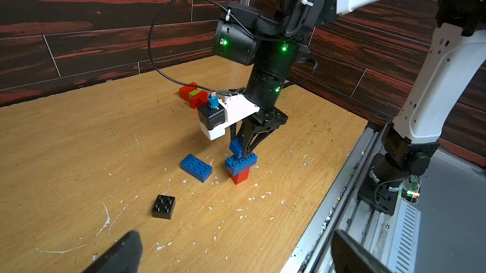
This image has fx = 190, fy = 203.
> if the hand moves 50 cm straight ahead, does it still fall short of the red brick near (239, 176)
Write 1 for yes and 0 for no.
0
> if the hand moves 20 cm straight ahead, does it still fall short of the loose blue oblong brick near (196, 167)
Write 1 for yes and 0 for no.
1
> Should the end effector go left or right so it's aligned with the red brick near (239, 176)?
Pretty sure it's right.
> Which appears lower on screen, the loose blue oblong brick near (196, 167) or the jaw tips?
In the picture, the jaw tips appear lower than the loose blue oblong brick near (196, 167).
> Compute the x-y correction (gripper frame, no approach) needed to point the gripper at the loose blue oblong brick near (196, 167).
In the gripper's frame, pointing the fingers straight at the loose blue oblong brick near (196, 167) calls for a shift of 7.4 cm left and 16.8 cm down.
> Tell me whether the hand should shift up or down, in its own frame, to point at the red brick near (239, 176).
For pointing at the red brick near (239, 176), the required vertical shift in gripper coordinates is down.
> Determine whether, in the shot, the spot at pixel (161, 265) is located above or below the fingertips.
In the shot, the spot at pixel (161, 265) is below the fingertips.
